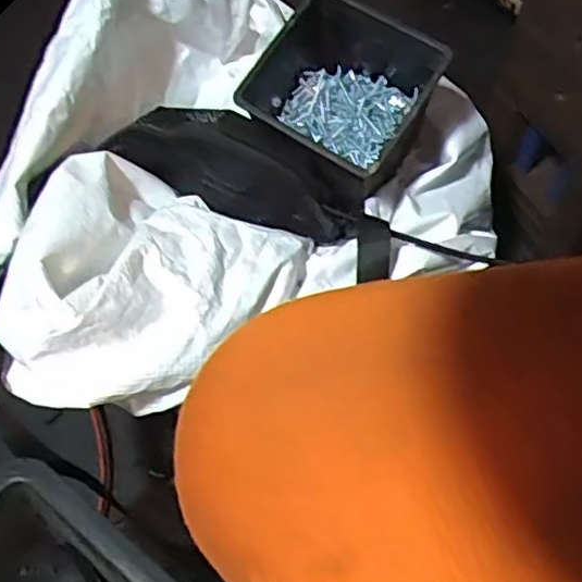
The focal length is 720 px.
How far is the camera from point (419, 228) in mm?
590

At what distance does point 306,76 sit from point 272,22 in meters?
0.06

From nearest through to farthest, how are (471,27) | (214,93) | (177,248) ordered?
(177,248), (214,93), (471,27)

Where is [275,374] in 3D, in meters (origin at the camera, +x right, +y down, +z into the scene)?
(-0.006, 0.034, 0.293)

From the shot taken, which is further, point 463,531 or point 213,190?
point 213,190

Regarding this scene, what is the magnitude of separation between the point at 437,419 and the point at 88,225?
0.29 m

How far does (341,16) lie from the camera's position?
1.955 feet

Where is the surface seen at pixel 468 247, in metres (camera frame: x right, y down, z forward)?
(0.149, -0.037, 0.601)

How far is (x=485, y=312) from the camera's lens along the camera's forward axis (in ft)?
1.02

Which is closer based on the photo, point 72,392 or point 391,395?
point 391,395

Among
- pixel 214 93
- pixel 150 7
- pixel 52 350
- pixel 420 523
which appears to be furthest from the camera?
pixel 214 93

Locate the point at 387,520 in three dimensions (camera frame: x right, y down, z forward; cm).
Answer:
(3.8, 9.0, 28.6)

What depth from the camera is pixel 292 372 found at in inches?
11.51

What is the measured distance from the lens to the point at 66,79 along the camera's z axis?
538 millimetres

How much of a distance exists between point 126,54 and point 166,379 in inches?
11.83

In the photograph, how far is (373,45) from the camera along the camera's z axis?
61.6cm

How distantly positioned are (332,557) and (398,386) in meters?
0.07

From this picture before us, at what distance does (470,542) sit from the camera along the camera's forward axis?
0.29 m

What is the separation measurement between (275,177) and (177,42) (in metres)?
0.21

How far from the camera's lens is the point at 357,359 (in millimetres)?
293

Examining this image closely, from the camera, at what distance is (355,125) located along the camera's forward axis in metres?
0.61

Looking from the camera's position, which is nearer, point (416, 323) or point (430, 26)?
point (416, 323)

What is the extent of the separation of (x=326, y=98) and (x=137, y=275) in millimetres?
261
